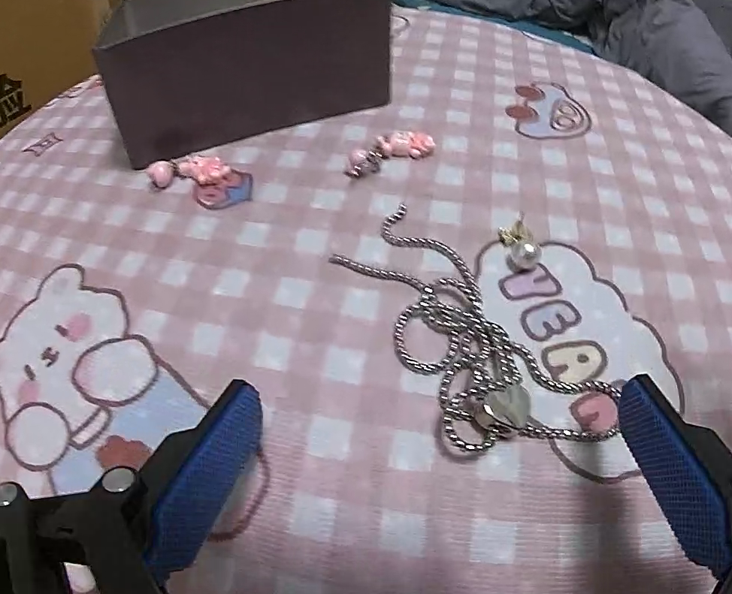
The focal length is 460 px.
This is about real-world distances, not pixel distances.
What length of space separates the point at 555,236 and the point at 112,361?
0.17 m

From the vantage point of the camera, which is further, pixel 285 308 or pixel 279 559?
pixel 285 308

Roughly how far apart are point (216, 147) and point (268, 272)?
0.09 meters

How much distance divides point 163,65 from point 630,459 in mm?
234

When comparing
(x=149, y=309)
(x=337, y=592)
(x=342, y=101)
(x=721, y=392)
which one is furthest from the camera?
(x=342, y=101)

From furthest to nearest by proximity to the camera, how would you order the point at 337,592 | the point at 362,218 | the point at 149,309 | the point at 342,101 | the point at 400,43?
the point at 400,43 → the point at 342,101 → the point at 362,218 → the point at 149,309 → the point at 337,592

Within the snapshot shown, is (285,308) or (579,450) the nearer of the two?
(579,450)

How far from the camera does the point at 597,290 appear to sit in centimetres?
15.5

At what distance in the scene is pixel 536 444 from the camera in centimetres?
12.4

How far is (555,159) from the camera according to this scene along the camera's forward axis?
0.658ft

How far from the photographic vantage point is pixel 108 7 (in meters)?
0.82

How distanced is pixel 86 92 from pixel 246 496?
30.3 cm

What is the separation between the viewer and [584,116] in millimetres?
226

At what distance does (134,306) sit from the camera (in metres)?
0.16

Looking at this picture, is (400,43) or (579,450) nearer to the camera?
(579,450)

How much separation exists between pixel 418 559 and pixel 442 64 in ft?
0.86

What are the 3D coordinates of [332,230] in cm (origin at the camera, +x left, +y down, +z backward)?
(1.3, -2.5, -17.9)

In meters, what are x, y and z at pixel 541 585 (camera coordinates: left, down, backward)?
(-0.042, 0.078, -0.100)

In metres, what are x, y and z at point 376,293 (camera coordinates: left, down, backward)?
(-0.003, -0.001, -0.160)

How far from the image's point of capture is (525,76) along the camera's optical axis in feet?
0.83

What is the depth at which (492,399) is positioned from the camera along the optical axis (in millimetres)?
134

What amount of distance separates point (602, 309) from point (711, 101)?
0.66 meters

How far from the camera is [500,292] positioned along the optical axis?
0.16 meters
